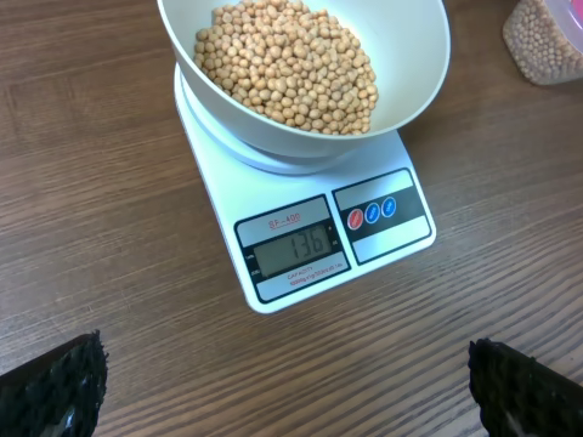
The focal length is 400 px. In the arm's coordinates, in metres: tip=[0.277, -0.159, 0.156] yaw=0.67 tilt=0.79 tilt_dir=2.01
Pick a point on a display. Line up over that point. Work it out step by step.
Display: at (281, 254)
Where the gripper would land: (233, 349)
Gap right in the picture ≈ 0.026 m
Gap up in the picture ≈ 0.060 m
Picture right, in the arm's axes = (cos(yaw), sin(yaw)) = (cos(0.67), sin(0.67)) = (0.784, 0.621)
Picture up, in the arm's axes = (-sin(yaw), cos(yaw)) = (-0.621, 0.784)
Move = gap right * picture right + gap up * picture up = 0.026 * (0.784, 0.621) + 0.060 * (-0.621, 0.784) = (-0.017, 0.063) m
Target = tip + move = (0.277, -0.159) + (-0.017, 0.063) = (0.260, -0.096) m
Distance to move = sqrt((-0.017)^2 + 0.063^2) = 0.065 m
Lined up before the move (within 0.02 m)? 0.065 >= 0.02, so no
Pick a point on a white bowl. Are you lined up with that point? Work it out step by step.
White bowl: at (400, 29)
Where the gripper would land: (233, 349)
Gap right in the picture ≈ 0.091 m
Gap up in the picture ≈ 0.206 m
Picture right, in the arm's axes = (cos(yaw), sin(yaw)) = (cos(0.67), sin(0.67)) = (0.784, 0.621)
Picture up, in the arm's axes = (-sin(yaw), cos(yaw)) = (-0.621, 0.784)
Move = gap right * picture right + gap up * picture up = 0.091 * (0.784, 0.621) + 0.206 * (-0.621, 0.784) = (-0.057, 0.218) m
Target = tip + move = (0.277, -0.159) + (-0.057, 0.218) = (0.220, 0.059) m
Distance to move = sqrt((-0.057)^2 + 0.218^2) = 0.225 m
Lined up (within 0.02 m)? 0.225 >= 0.02, so no
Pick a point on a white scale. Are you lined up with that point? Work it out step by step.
White scale: at (324, 217)
Where the gripper would land: (233, 349)
Gap right in the picture ≈ 0.055 m
Gap up in the picture ≈ 0.088 m
Picture right, in the arm's axes = (cos(yaw), sin(yaw)) = (cos(0.67), sin(0.67)) = (0.784, 0.621)
Picture up, in the arm's axes = (-sin(yaw), cos(yaw)) = (-0.621, 0.784)
Move = gap right * picture right + gap up * picture up = 0.055 * (0.784, 0.621) + 0.088 * (-0.621, 0.784) = (-0.012, 0.103) m
Target = tip + move = (0.277, -0.159) + (-0.012, 0.103) = (0.265, -0.056) m
Distance to move = sqrt((-0.012)^2 + 0.103^2) = 0.104 m
Lined up (within 0.02 m)? 0.104 >= 0.02, so no
